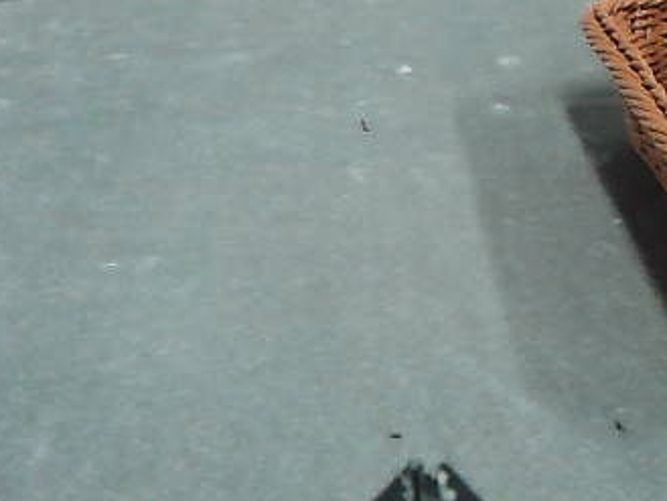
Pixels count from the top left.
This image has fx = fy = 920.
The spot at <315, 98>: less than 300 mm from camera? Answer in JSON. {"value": false}
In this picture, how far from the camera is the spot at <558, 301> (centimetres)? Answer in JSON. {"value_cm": 34.7}
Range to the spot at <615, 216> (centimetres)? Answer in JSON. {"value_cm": 39.6}
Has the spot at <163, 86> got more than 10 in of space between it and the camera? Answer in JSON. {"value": true}
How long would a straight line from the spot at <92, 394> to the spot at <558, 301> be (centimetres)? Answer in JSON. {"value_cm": 17.3}
